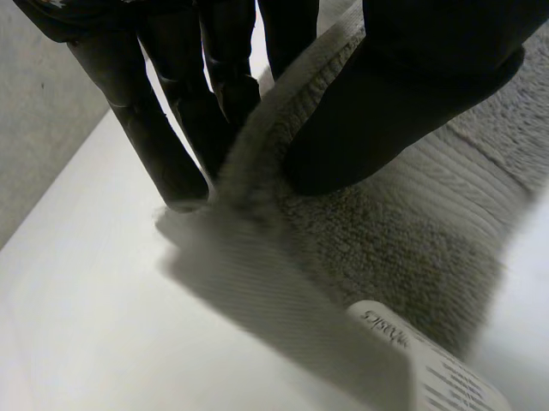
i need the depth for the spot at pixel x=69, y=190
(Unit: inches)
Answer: roughly 20.9in
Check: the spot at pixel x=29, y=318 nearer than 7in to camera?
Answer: nope
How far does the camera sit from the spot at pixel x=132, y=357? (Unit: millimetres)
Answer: roughly 272mm
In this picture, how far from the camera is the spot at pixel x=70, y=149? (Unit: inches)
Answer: roughly 23.6in
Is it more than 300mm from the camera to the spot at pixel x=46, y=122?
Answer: yep
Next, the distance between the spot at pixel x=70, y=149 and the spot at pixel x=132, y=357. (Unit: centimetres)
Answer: roughly 47.3cm
